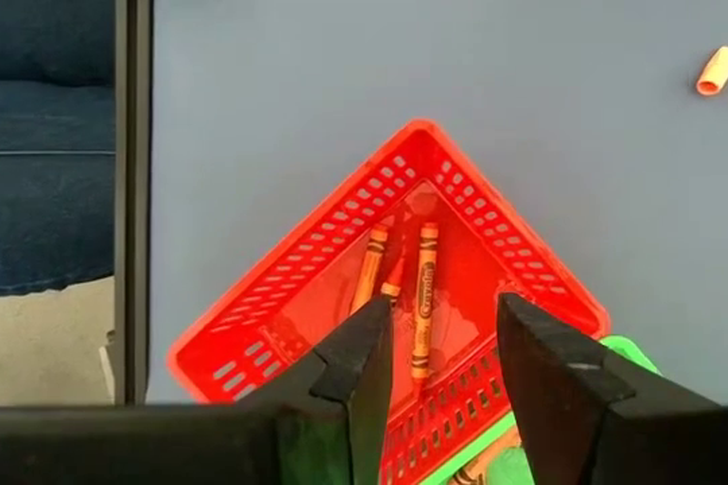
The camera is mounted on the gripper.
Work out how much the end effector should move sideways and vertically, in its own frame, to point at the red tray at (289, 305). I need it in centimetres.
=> left 7.5 / down 6.1
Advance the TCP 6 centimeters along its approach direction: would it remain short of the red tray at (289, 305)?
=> yep
